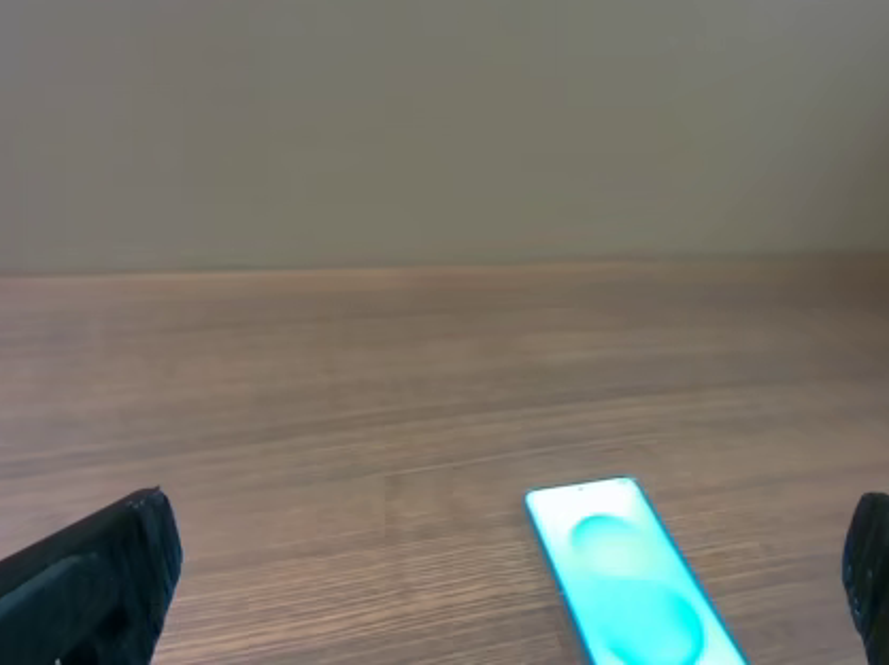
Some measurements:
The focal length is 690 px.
fingertips to the phone along approach axis	5.9 in
the phone L/R of the gripper	right
wrist image vertical delta from the tool axis to the phone	8.4 in down
